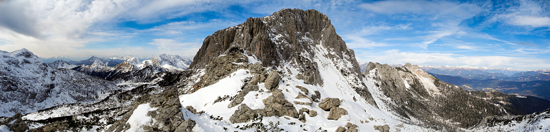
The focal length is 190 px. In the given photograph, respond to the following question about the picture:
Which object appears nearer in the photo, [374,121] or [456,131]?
[374,121]

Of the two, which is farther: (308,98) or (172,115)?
(308,98)

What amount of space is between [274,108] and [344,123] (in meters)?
8.46

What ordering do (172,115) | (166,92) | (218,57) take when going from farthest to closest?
(218,57)
(166,92)
(172,115)

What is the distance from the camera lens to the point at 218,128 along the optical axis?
17031mm

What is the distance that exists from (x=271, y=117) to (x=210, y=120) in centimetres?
714

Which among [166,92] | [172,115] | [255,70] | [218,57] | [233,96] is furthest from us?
[218,57]

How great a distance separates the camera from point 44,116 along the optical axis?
2206 inches

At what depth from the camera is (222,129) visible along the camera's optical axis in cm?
1716

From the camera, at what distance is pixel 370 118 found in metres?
27.0

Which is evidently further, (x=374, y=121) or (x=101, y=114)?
(x=101, y=114)

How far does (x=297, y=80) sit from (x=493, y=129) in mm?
66700

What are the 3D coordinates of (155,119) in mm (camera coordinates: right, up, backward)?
(-9541, -4290, -15555)

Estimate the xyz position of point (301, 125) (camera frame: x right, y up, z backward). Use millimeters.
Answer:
(2902, -6629, -21438)

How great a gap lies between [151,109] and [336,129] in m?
17.8

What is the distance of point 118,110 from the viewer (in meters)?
42.0

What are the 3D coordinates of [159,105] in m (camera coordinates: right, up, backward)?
(-10.17, -3.50, -17.05)

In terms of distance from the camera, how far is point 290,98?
27.6 m

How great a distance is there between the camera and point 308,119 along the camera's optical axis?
23484 mm

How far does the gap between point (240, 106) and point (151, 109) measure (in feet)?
32.9

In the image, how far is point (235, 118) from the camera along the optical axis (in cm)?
2133

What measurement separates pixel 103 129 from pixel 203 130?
41.5ft

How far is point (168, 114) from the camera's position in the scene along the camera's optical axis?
623 inches
